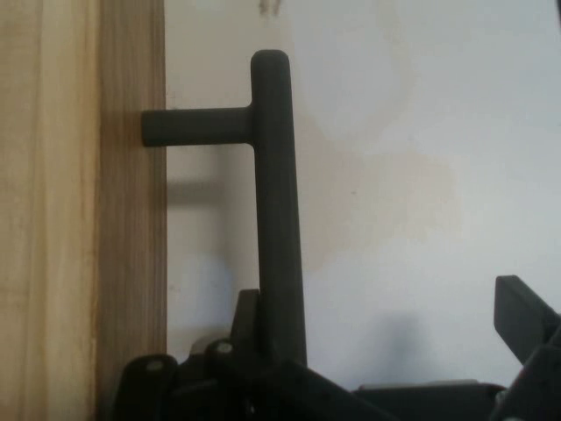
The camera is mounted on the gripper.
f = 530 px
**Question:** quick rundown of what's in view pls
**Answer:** A dark bar-style handle runs up the middle of the view, with a short post going left to a wood-grain panel. Behind it is a pale surface with faint tan stains and soft shadows. Black gripper parts show along the bottom and at the lower right.

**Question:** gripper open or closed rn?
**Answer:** Open, fingers apart

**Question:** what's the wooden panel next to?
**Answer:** The wooden panel on the left is next to a dark bar-style handle, whose short post reaches toward the wood.

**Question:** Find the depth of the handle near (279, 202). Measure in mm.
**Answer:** 167 millimetres.

